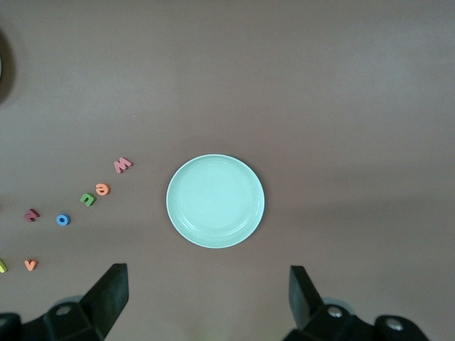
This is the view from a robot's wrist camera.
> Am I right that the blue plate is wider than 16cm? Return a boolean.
True
